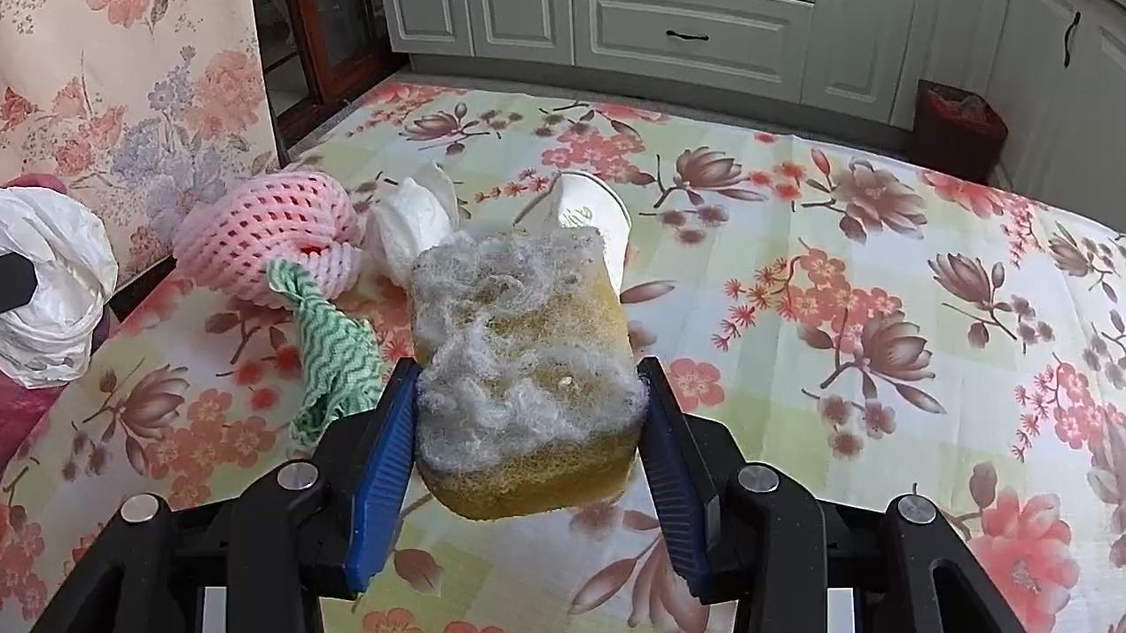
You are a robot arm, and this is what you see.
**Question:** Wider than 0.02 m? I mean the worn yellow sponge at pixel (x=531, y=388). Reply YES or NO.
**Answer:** YES

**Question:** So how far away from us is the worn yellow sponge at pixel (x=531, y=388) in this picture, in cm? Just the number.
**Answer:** 10.6

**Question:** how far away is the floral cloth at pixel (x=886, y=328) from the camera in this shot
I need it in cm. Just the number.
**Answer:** 24.1

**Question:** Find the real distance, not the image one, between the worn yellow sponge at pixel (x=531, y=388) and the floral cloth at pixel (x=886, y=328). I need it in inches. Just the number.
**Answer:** 9.2

